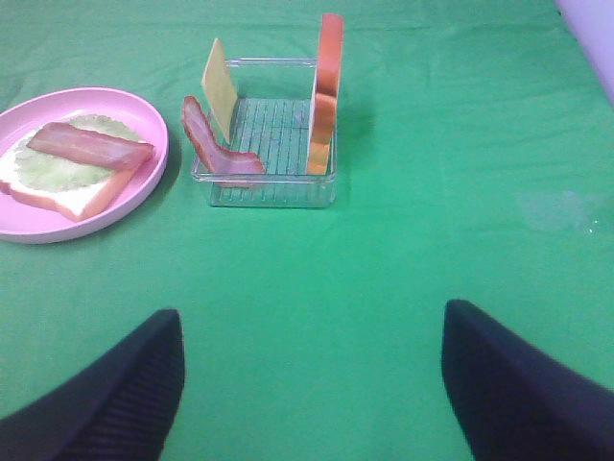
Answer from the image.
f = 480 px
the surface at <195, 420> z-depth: 34.3 centimetres
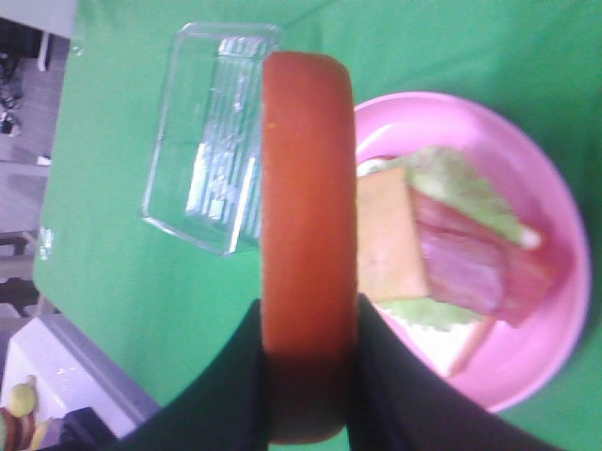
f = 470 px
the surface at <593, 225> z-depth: 27.0 centimetres
